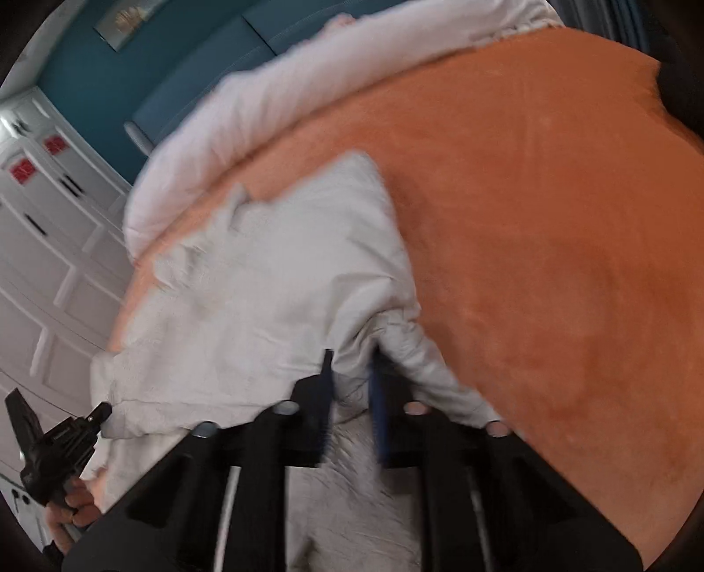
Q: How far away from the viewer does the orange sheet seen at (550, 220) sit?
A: ~5 inches
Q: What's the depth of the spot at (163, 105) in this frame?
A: ~41 inches
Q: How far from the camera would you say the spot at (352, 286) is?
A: ~5 inches
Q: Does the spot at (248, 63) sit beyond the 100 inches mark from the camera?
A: nope
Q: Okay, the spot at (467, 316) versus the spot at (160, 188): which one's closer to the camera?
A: the spot at (467, 316)
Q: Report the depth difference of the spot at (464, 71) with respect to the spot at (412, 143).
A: ~3 inches
